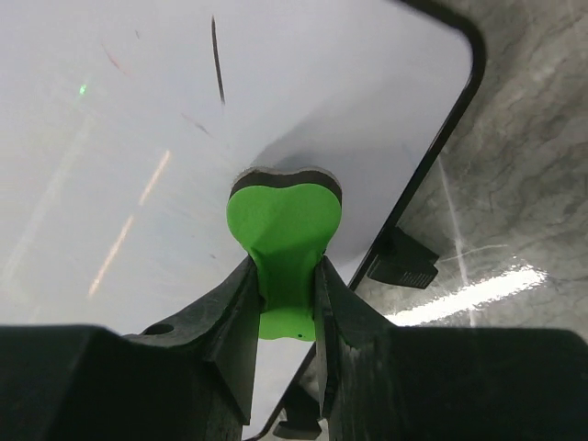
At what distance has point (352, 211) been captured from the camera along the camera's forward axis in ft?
0.520

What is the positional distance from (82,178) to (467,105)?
15.5 centimetres

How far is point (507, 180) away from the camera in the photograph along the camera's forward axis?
15.7 centimetres

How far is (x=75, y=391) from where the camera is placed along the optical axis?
0.034m

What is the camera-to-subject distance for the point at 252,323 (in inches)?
4.55

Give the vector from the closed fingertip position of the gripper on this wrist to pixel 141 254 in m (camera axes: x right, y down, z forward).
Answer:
(-0.061, -0.003, 0.001)

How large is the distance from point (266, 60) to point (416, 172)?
0.076 m

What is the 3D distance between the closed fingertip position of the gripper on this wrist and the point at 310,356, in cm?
9.9

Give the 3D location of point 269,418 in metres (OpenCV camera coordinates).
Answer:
(-0.022, 0.140, 0.252)

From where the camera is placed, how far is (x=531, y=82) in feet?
0.470

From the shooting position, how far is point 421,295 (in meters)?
0.193

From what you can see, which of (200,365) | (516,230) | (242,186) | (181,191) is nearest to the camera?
(200,365)

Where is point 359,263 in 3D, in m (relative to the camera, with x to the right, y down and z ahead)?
(0.028, 0.022, 0.177)

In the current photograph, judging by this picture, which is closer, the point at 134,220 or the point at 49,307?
the point at 134,220

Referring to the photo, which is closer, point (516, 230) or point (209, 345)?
point (209, 345)

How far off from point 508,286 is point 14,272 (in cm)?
21.7

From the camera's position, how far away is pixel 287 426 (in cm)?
23.5

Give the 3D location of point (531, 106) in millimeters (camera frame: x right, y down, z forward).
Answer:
(94, -46, 145)

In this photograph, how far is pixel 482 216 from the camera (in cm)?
16.6

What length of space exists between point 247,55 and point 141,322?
0.434 ft

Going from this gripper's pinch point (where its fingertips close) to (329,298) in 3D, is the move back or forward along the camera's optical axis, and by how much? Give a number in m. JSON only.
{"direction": "back", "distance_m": 0.050}

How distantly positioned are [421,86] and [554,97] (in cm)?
5.6

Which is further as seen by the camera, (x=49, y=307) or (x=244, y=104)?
(x=49, y=307)

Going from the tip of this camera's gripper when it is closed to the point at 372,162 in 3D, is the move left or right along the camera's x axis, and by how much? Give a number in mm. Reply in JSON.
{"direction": "right", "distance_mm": 34}

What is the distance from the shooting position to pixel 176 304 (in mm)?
171

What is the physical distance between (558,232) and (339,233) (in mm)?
92

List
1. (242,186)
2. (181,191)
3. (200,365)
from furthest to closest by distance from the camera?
(181,191) → (242,186) → (200,365)
